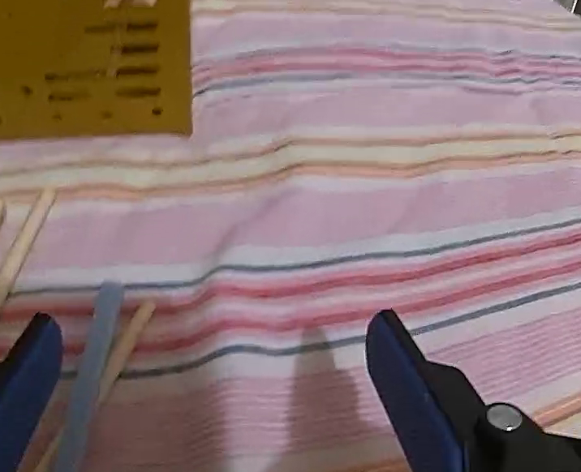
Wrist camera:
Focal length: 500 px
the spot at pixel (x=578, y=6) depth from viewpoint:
44.8 inches
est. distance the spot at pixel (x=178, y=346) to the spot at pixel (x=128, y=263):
1.4 inches
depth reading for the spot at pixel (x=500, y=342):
6.3 inches
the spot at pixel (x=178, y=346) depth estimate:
5.7 inches
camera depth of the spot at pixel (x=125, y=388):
5.3 inches
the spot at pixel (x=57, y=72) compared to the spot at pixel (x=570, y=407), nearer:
The spot at pixel (x=570, y=407)
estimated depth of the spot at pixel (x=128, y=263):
6.4 inches
